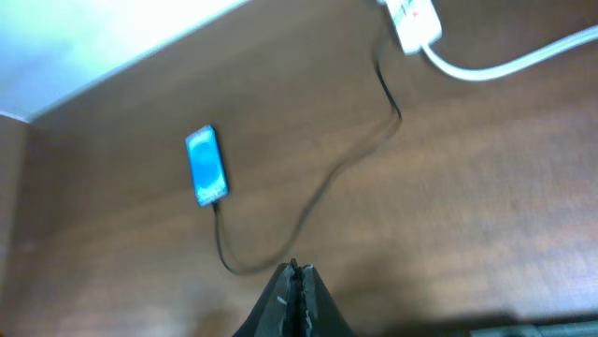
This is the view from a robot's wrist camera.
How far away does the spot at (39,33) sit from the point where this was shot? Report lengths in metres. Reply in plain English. The camera sees the spot at (39,33) at a depth of 0.708 m.
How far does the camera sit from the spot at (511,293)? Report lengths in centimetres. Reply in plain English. The z-distance from the camera to the spot at (511,293) is 37.7 cm.
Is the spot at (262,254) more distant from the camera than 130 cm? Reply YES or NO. NO
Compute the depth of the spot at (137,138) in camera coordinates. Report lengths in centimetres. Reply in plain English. From where the picture was taken, the spot at (137,138) is about 74.4 cm away.
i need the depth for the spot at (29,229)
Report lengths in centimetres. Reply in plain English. From the lens, the spot at (29,229) is about 82.8 cm away.
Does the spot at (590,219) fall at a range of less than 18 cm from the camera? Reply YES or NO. NO
